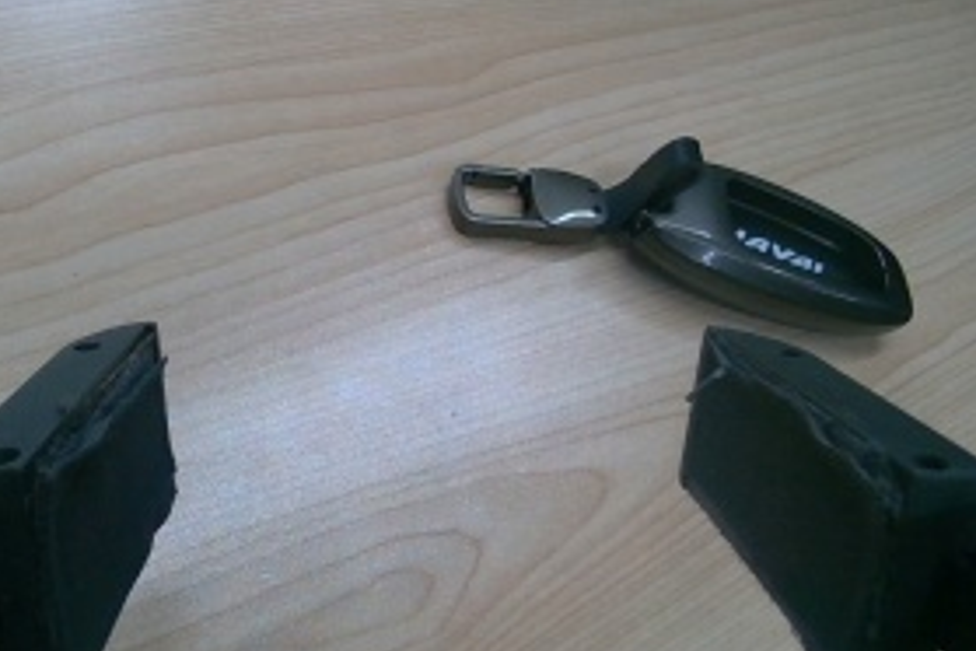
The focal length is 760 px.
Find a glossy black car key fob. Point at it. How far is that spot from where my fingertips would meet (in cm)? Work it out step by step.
Where the fingertips would meet: pixel (415, 352), depth ~ 10.8 cm
Glossy black car key fob: pixel (732, 236), depth ~ 20.0 cm
Ahead = object depth - fingertip depth = 20.0 - 10.8 = 9.2 cm
Right of the fingertips ~ 8.8 cm
Down from the fingertips ~ -3.5 cm
Straight-line distance = sqrt(ahead**2 + right**2 + down**2) = sqrt(9.2**2 + 8.8**2 + (-3.5)**2) = 13.2 cm
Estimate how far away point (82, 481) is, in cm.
7.9
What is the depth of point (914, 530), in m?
0.070
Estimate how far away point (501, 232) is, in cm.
19.9
